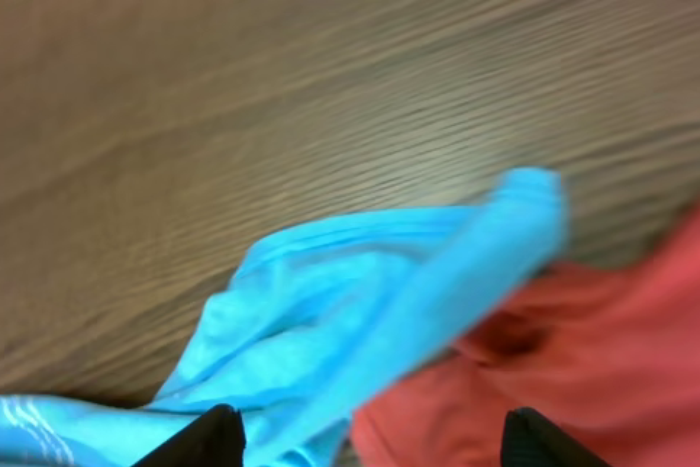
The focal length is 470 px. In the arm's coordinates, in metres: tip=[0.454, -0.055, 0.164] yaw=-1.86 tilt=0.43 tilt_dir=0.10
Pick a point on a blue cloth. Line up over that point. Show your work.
Blue cloth: at (361, 289)
Where the gripper would land: (423, 318)
Error right in the image ≈ -0.034 m
Error up in the image ≈ 0.014 m
Image right, in the arm's axes = (cos(yaw), sin(yaw)) = (cos(-1.86), sin(-1.86)) = (-0.285, -0.958)
Image up, in the arm's axes = (-sin(yaw), cos(yaw)) = (0.958, -0.285)
Move = error right × image right + error up × image up = -0.034 × (-0.285, -0.958) + 0.014 × (0.958, -0.285) = (0.023, 0.029) m
Goal = tip + move = (0.454, -0.055) + (0.023, 0.029) = (0.477, -0.026) m
Distance to move = √(0.023² + 0.029²) = 0.037 m
Lined up before the move (within 0.02 m)? 0.037 ≥ 0.02, so no
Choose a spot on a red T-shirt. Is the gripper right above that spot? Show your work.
Red T-shirt: at (670, 354)
Where the gripper would land: (423, 318)
Error right in the image ≈ 0.121 m
Error up in the image ≈ -0.014 m
Image right, in the arm's axes = (cos(yaw), sin(yaw)) = (cos(-1.86), sin(-1.86)) = (-0.285, -0.958)
Image up, in the arm's axes = (-sin(yaw), cos(yaw)) = (0.958, -0.285)
Move = error right × image right + error up × image up = 0.121 × (-0.285, -0.958) + (-0.014) × (0.958, -0.285) = (-0.048, -0.112) m
Goal = tip + move = (0.454, -0.055) + (-0.048, -0.112) = (0.406, -0.167) m
Distance to move = √((-0.048)² + (-0.112)²) = 0.122 m
Lined up (within 0.02 m)? 0.122 ≥ 0.02, so no
